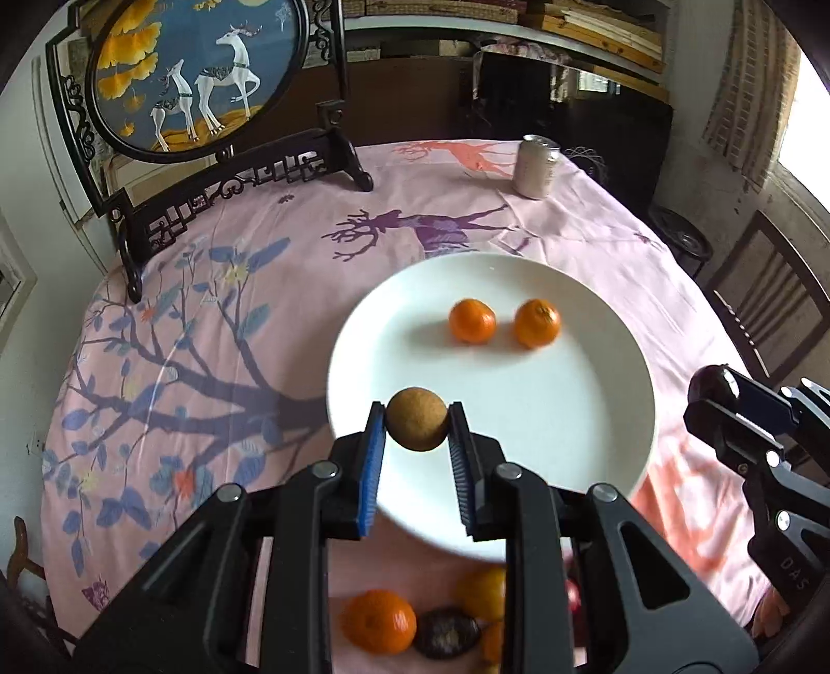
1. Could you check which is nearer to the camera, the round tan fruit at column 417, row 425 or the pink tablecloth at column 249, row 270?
the round tan fruit
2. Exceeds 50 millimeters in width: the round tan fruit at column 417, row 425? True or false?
false
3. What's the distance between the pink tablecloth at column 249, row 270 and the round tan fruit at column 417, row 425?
about 30 centimeters
